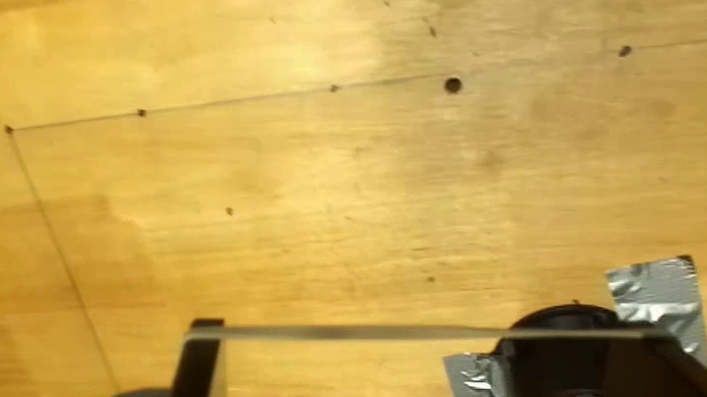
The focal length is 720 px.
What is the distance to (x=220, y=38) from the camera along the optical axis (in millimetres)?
433

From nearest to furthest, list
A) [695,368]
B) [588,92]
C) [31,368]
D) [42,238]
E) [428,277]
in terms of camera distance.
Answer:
[695,368]
[588,92]
[428,277]
[42,238]
[31,368]

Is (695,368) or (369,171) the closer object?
(695,368)

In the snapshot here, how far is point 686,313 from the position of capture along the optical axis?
1.555ft

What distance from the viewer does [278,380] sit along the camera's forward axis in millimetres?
549

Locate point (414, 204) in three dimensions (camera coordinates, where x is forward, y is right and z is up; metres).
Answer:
(0.465, 0.038, -0.004)

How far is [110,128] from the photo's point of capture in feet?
1.545

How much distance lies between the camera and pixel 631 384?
0.155 metres

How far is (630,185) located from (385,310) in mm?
175

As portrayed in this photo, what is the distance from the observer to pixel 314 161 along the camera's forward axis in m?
0.461

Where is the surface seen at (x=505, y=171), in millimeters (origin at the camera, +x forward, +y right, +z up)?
(446, 90, 16)

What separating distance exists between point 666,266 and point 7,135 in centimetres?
44.0

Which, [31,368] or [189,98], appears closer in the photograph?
[189,98]

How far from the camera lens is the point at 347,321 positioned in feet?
1.690

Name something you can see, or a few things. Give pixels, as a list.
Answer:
- pale rubber band (358,333)

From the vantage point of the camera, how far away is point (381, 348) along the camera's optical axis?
521mm

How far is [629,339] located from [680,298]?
13.61 inches

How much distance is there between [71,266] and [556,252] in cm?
34.7
